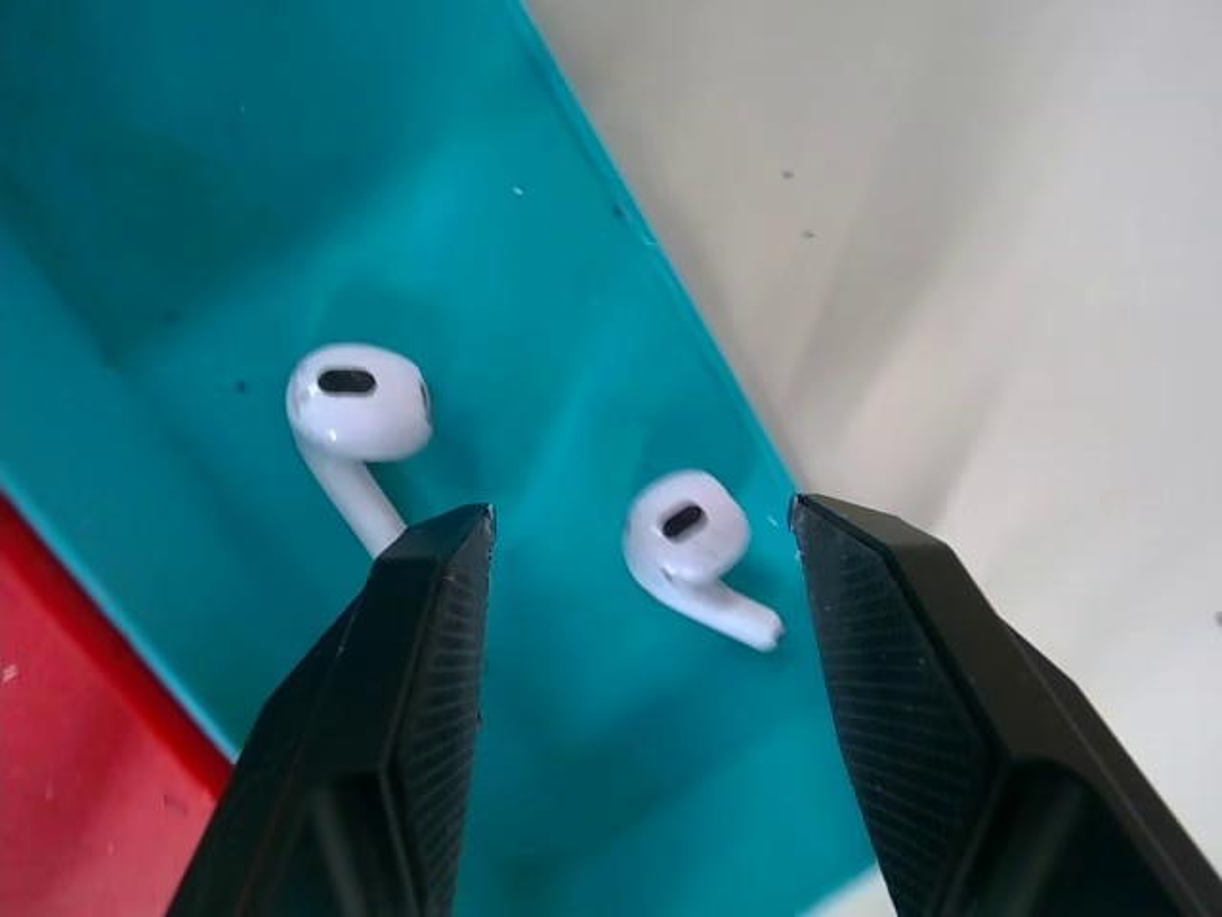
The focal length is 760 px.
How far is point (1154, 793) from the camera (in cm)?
6.0
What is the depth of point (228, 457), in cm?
11.2
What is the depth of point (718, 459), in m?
0.121
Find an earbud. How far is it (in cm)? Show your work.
Location: (690, 533)
Edges: (664, 476), (717, 629)
Span in pixels = √((717 - 664)² + (629 - 476)²) = 162 px
Actual span ≈ 2.6 cm
Depth = focal length × actual span / span in pixels = 760 × 2.6 / 162 = 12.2 cm
